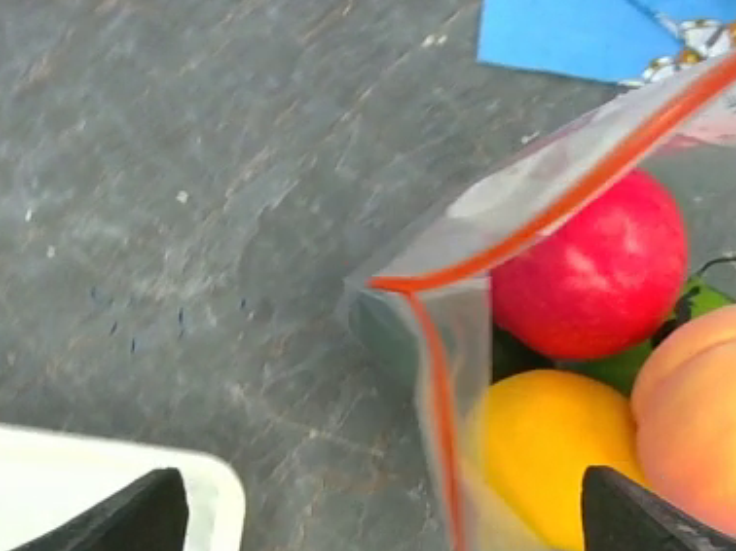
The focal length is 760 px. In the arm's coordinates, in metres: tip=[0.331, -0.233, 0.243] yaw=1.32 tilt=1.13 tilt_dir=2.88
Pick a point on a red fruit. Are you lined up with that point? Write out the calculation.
Red fruit: at (592, 269)
Spot straight below the gripper: (371, 538)
Error right in the image ≈ 0.079 m
Error up in the image ≈ 0.088 m
Image right, in the arm's axes = (cos(yaw), sin(yaw)) = (cos(1.32), sin(1.32)) = (0.248, 0.969)
Image up, in the arm's axes = (-sin(yaw), cos(yaw)) = (-0.969, 0.248)
Move = error right × image right + error up × image up = 0.079 × (0.248, 0.969) + 0.088 × (-0.969, 0.248) = (-0.066, 0.098) m
Goal = tip + move = (0.331, -0.233) + (-0.066, 0.098) = (0.265, -0.135) m
Distance to move = √((-0.066)² + 0.098²) = 0.118 m
Lined up (within 0.02 m)? 0.118 ≥ 0.02, so no
